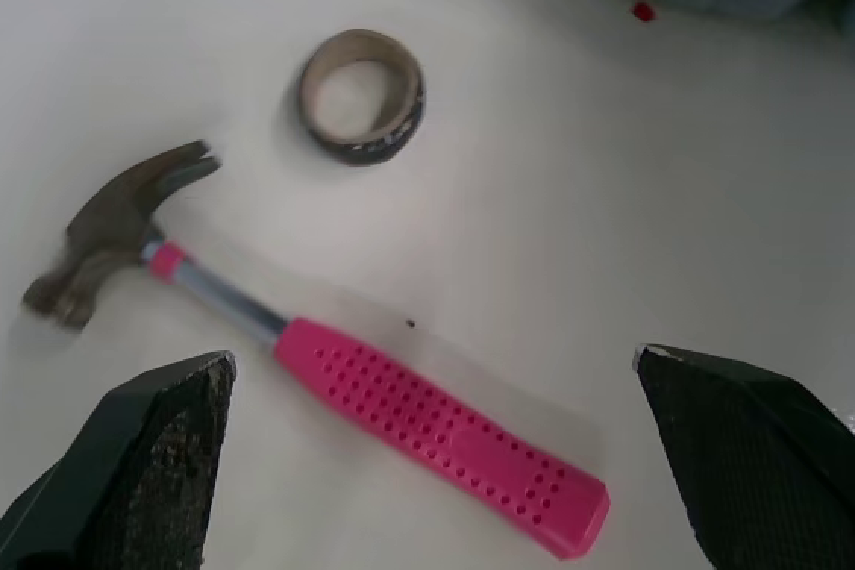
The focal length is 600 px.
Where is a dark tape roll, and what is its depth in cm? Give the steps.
Location: (358, 44)
Edge pixels: (316, 140), (406, 50)
Size in pixels = √((406 - 316)² + (140 - 50)²) = 127 px
True size ≈ 4.1 cm
Depth = focal length × true size / size in pixels = 600 × 4.1 / 127 = 19.4 cm
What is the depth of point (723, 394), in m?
0.08
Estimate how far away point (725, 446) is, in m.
0.08
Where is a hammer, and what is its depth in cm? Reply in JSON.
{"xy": [540, 491], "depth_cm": 16.0}
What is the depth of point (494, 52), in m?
0.19
